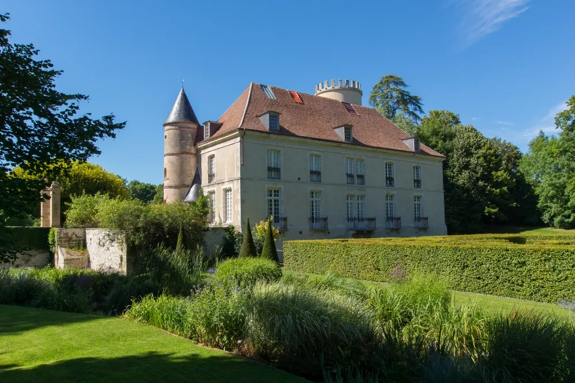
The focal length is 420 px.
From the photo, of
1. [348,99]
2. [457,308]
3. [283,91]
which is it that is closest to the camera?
[457,308]

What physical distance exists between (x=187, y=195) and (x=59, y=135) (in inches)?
784

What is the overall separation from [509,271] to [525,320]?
5.89 meters

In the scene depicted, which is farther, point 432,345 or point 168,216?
point 168,216

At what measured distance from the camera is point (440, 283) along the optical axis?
741 cm

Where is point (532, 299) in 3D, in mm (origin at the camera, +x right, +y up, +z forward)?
(5641, -2486, 9680)

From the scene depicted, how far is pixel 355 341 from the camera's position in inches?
221

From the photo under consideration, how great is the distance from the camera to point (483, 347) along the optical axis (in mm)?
4820

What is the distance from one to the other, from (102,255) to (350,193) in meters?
14.7

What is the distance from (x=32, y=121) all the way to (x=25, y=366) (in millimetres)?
3109

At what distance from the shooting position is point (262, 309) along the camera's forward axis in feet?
20.1

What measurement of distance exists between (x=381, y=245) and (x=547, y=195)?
99.8ft

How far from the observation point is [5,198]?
17.2 ft

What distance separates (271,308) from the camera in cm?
610

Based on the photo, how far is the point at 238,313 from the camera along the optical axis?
6.28 m

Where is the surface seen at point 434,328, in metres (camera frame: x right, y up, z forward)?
(2.16, -2.02, 6.20)

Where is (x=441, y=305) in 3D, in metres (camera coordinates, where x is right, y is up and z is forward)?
(2.45, -1.81, 6.67)

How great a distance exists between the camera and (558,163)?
112 ft

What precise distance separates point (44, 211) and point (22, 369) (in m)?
19.8

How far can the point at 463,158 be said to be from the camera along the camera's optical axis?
111ft

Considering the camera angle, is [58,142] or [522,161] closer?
[58,142]

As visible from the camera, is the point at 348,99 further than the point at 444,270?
Yes

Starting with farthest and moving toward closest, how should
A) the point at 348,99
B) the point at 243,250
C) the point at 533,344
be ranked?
the point at 348,99
the point at 243,250
the point at 533,344
